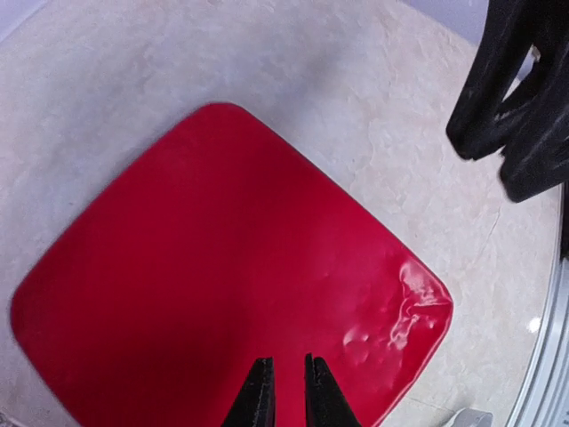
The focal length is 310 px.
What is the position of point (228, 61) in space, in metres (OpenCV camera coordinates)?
(-0.052, -0.140, 0.264)

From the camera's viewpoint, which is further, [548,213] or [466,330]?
[548,213]

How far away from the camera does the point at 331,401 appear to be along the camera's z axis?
66mm

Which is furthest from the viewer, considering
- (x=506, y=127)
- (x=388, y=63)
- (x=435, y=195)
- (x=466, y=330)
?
(x=388, y=63)

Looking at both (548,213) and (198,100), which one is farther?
(548,213)

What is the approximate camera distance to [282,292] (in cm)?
14.5

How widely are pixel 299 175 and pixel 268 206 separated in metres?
0.024

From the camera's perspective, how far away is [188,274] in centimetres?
14.1

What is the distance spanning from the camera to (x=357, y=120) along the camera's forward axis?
0.857 feet

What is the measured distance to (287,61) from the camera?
0.273 m

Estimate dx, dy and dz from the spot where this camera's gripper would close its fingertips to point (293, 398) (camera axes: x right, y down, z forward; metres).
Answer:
(0.003, 0.036, 0.036)

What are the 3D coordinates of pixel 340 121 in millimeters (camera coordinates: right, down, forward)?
(47, -79, 258)

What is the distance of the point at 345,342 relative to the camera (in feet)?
0.462

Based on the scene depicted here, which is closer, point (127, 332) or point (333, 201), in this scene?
point (127, 332)

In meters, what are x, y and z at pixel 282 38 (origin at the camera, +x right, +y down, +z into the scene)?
(-0.003, -0.176, 0.283)

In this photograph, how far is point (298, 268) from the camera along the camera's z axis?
5.87 inches

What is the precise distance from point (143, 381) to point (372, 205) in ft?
0.642

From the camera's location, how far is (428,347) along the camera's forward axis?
0.143m

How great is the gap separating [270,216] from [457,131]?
0.099 metres

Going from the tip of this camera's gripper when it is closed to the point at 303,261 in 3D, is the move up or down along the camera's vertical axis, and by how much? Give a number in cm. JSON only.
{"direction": "up", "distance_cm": 2.8}

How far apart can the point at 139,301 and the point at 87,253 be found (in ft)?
0.123

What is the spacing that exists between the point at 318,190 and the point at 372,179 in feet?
0.323

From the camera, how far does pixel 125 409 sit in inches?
4.59

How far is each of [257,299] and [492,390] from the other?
22.9cm

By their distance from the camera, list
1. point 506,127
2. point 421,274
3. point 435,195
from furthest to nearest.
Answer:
1. point 435,195
2. point 421,274
3. point 506,127

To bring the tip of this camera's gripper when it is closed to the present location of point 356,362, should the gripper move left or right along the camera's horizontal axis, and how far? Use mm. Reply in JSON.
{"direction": "right", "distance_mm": 33}

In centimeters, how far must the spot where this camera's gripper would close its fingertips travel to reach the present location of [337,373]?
5.4
